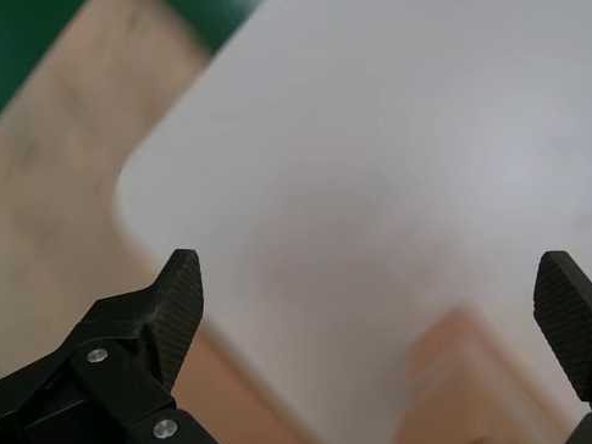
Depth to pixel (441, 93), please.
0.272 meters
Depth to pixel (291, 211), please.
0.288 meters
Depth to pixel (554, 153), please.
0.260 meters
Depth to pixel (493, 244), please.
0.267 meters
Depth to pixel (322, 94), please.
0.286 meters
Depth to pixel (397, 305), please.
0.279 meters
